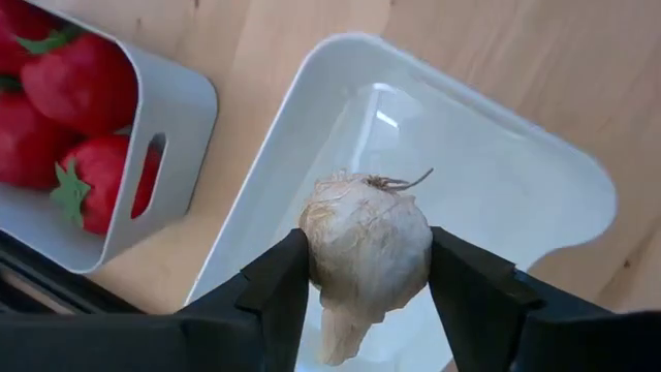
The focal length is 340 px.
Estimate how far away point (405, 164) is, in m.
0.22
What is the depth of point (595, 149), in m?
0.19
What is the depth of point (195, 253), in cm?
27.1
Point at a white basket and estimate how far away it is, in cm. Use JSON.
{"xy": [178, 102], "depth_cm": 20.2}
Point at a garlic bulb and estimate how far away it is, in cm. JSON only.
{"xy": [364, 225], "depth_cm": 9.4}
